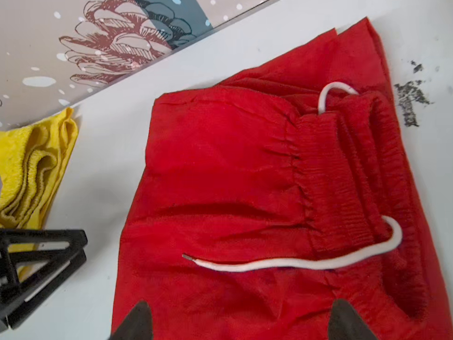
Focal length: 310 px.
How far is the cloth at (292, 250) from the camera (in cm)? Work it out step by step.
True size: about 27.9 cm
Opposite edges: (115, 297), (424, 216)
Size in pixels = sqrt((424 - 115)^2 + (297 - 216)^2) = 319 px
Distance = focal length * true size / size in pixels = 310 * 27.9 / 319 = 27.1 cm
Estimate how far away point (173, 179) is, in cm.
33.6
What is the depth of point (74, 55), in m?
0.57
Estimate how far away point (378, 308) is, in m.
0.20
